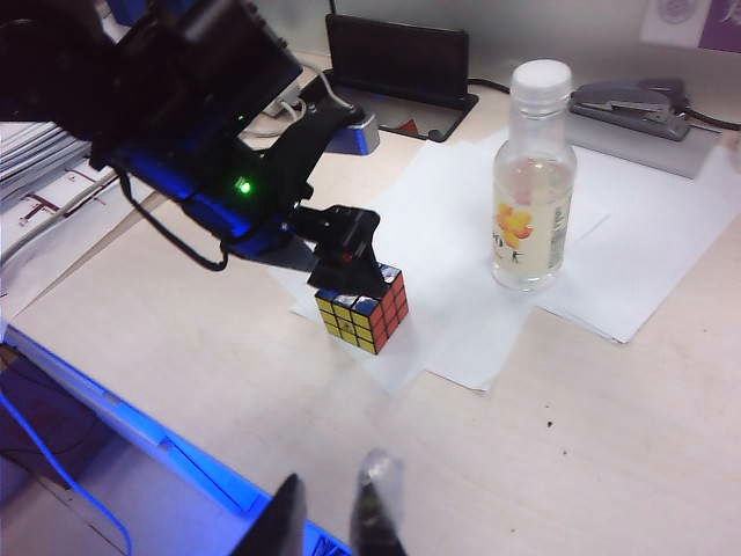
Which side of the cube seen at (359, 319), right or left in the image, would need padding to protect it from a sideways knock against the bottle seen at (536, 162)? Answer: Right.
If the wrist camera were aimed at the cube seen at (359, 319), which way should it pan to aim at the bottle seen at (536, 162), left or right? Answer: Right.
